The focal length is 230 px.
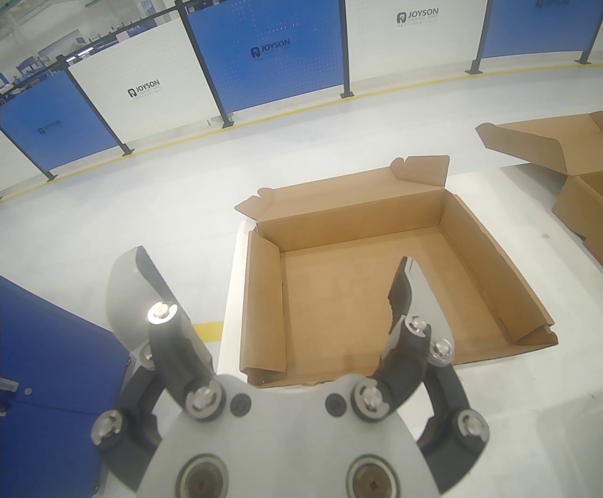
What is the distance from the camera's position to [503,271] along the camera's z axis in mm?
255

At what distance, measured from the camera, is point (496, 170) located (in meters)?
0.436

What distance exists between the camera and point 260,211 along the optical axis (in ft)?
1.438

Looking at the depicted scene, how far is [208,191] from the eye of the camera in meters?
1.924

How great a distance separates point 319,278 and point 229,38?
270.8 centimetres

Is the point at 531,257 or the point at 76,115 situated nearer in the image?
the point at 531,257

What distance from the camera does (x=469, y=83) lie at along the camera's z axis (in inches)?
84.74

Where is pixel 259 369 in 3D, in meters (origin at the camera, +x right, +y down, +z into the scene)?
(-0.035, 0.131, 0.245)

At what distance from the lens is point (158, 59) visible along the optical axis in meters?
2.098

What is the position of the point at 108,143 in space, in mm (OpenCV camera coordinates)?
(-2295, -1324, 2695)

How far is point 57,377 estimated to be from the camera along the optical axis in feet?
2.480

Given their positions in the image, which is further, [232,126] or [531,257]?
[232,126]

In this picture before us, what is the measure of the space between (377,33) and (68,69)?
10.176ft

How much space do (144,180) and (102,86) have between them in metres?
1.120

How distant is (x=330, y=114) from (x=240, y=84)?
1025mm

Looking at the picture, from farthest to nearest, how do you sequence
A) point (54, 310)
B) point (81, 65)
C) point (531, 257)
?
point (81, 65)
point (54, 310)
point (531, 257)

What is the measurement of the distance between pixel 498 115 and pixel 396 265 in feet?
7.714

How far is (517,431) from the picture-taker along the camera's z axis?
20.4cm

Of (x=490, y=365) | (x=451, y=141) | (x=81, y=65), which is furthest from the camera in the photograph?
(x=81, y=65)

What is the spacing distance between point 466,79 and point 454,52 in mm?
302

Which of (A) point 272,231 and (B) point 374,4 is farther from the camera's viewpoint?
(B) point 374,4

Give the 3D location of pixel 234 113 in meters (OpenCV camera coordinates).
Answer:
(-0.701, -1.668, 2.735)

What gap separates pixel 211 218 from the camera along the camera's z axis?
169.7cm
